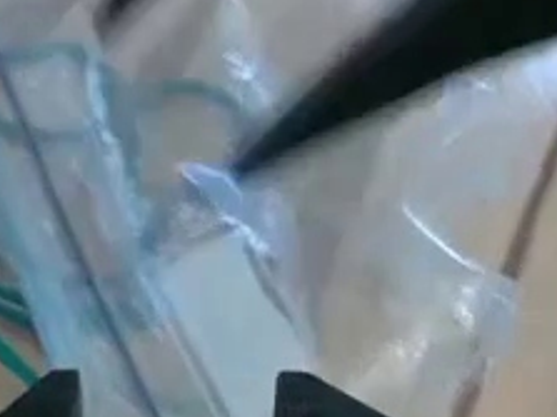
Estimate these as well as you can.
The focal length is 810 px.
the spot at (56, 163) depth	185 millimeters.
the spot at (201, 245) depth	196 millimeters.
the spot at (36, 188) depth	180 millimeters.
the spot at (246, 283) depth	198 millimeters.
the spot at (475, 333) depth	231 millimeters.
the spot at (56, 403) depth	83 millimeters.
